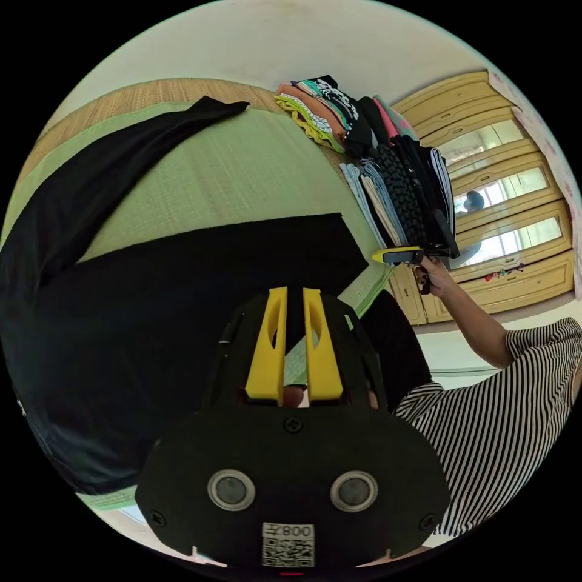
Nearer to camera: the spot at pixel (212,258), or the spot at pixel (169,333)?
the spot at pixel (169,333)
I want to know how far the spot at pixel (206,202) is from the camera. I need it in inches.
9.8 in
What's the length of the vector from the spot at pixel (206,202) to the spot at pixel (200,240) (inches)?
3.2 in
